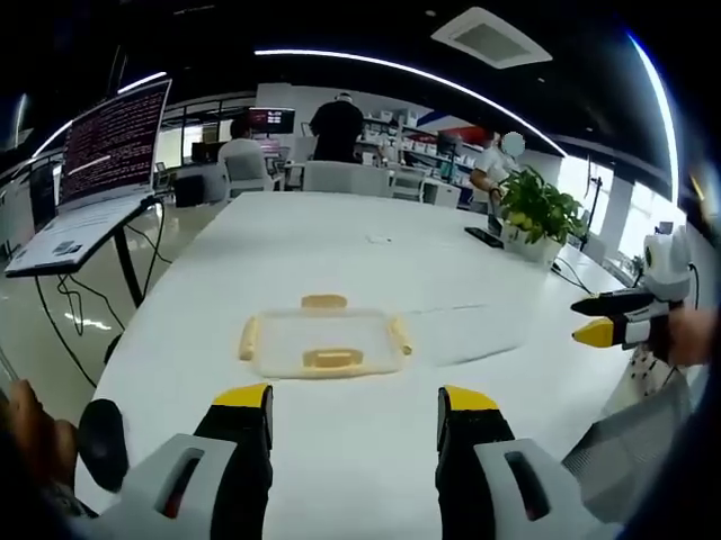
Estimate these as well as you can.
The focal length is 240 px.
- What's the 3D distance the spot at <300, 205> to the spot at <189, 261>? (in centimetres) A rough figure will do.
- 51 centimeters
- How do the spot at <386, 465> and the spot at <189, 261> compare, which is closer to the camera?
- the spot at <386, 465>
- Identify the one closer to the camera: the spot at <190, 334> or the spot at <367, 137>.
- the spot at <190, 334>
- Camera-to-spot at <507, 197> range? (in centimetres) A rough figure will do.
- 74 centimeters
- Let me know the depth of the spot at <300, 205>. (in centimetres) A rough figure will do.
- 83 centimeters
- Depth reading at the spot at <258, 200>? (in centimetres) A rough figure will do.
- 85 centimeters
